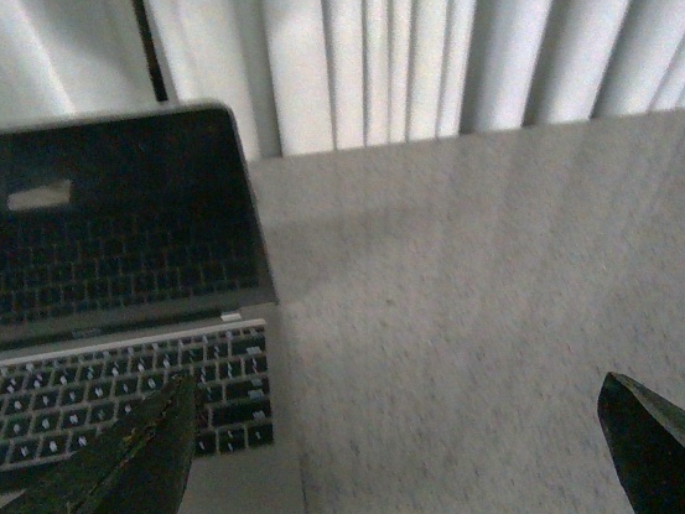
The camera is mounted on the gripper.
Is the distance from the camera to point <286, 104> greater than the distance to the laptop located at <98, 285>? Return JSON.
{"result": true}
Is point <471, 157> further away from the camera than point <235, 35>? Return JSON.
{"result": true}
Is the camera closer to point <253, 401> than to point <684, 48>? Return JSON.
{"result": true}
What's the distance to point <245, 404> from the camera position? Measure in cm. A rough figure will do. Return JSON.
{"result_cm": 34}
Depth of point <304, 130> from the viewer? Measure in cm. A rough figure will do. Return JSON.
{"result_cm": 58}
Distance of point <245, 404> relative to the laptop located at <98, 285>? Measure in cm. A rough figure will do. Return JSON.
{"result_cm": 13}
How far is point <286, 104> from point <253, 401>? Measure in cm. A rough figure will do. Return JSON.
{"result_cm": 34}
